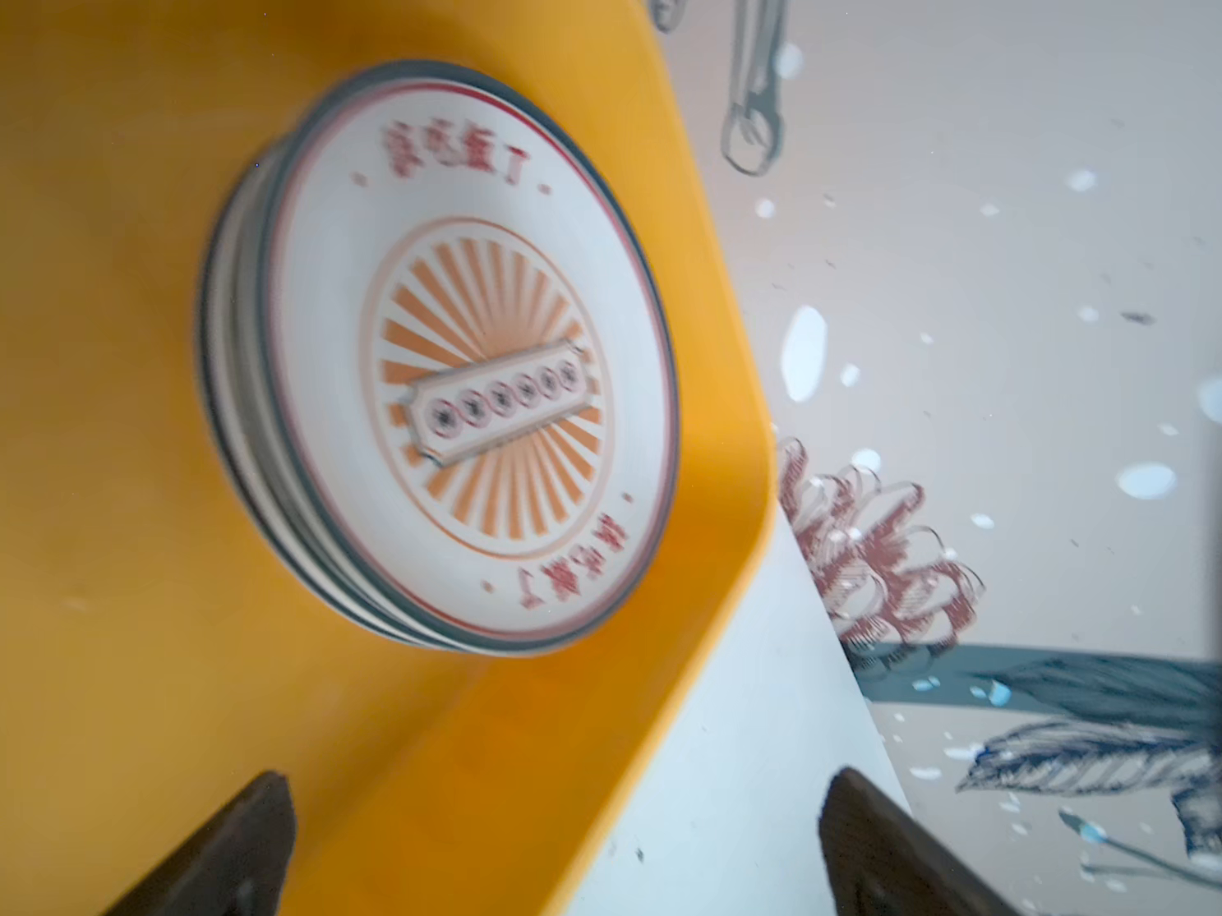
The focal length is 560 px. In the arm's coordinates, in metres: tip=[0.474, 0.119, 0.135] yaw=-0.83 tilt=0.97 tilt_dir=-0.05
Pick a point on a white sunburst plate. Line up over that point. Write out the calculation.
White sunburst plate: at (457, 333)
Where the gripper would land: (288, 700)
Gap right in the picture ~ 0.033 m
Gap up in the picture ~ 0.110 m
Picture right, in the arm's axes = (cos(yaw), sin(yaw)) = (cos(-0.83), sin(-0.83)) = (0.675, -0.738)
Picture up, in the arm's axes = (-sin(yaw), cos(yaw)) = (0.738, 0.675)
Move = gap right * picture right + gap up * picture up = 0.033 * (0.675, -0.738) + 0.110 * (0.738, 0.675) = (0.103, 0.050) m
Target = tip + move = (0.474, 0.119) + (0.103, 0.050) = (0.577, 0.169) m
Length of the move = sqrt(0.103**2 + 0.050**2) = 0.114 m
Lined up to begin with (within 0.02 m)? 0.114 >= 0.02, so no
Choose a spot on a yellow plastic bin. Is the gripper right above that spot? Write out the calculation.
Yellow plastic bin: at (52, 648)
Where the gripper would land: (288, 700)
Gap right in the picture ~ -0.057 m
Gap up in the picture ~ 0.019 m
Picture right, in the arm's axes = (cos(yaw), sin(yaw)) = (cos(-0.83), sin(-0.83)) = (0.675, -0.738)
Picture up, in the arm's axes = (-sin(yaw), cos(yaw)) = (0.738, 0.675)
Move = gap right * picture right + gap up * picture up = -0.057 * (0.675, -0.738) + 0.019 * (0.738, 0.675) = (-0.024, 0.055) m
Target = tip + move = (0.474, 0.119) + (-0.024, 0.055) = (0.450, 0.174) m
Length of the move = sqrt((-0.024)**2 + 0.055**2) = 0.060 m
Lined up (within 0.02 m)? 0.060 >= 0.02, so no
